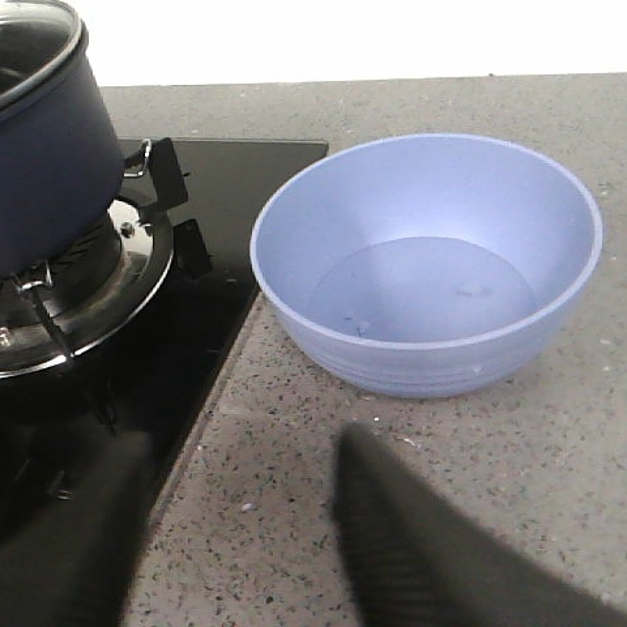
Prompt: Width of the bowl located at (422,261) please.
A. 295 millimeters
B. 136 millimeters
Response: B

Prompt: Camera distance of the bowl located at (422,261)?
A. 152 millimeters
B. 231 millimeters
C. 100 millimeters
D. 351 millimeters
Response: D

